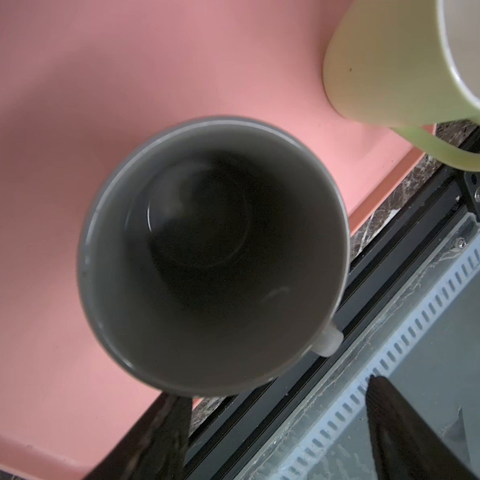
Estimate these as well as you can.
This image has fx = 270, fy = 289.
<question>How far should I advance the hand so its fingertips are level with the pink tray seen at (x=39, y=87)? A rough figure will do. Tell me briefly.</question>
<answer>Around 10 cm forward.</answer>
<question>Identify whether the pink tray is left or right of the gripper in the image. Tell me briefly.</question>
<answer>It's left for the pink tray.</answer>
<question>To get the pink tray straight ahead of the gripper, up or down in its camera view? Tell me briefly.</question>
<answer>I'd say up.</answer>
